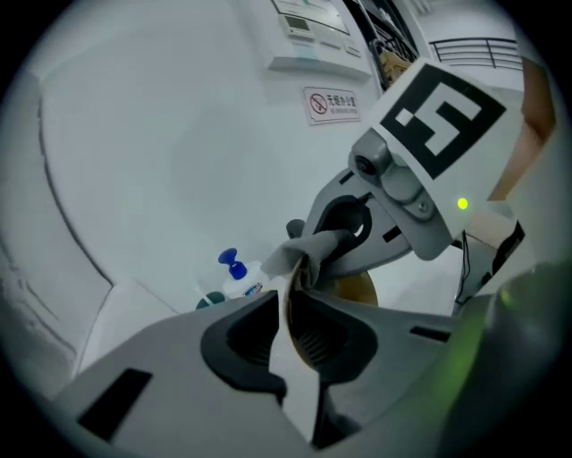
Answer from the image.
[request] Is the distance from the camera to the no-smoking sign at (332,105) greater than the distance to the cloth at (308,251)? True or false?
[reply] true
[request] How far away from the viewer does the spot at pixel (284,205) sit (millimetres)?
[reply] 364
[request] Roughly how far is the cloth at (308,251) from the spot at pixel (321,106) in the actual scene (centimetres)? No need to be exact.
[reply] 44
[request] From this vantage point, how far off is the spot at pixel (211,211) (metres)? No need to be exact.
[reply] 0.28
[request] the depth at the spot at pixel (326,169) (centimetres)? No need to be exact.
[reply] 39
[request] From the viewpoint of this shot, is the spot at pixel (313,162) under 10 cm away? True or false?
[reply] false
